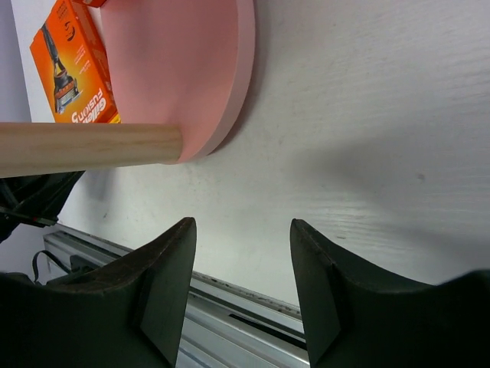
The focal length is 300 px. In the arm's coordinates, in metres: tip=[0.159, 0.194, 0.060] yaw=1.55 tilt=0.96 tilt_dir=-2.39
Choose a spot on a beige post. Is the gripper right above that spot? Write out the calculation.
Beige post: pixel (34, 149)
Spot straight below the gripper: (306, 196)
Gap right in the picture ≈ -0.092 m
Gap up in the picture ≈ 0.032 m
Picture right, in the arm's axes = (cos(yaw), sin(yaw)) = (cos(1.55), sin(1.55)) = (0.021, 1.000)
Picture up, in the arm's axes = (-sin(yaw), cos(yaw)) = (-1.000, 0.021)
Move = gap right × picture right + gap up × picture up = -0.092 × (0.021, 1.000) + 0.032 × (-1.000, 0.021) = (-0.034, -0.091) m
Goal = tip + move = (0.159, 0.194) + (-0.034, -0.091) = (0.125, 0.103) m
Distance to move = √((-0.034)² + (-0.091)²) = 0.097 m
Lined up (within 0.02 m)? 0.097 ≥ 0.02, so no
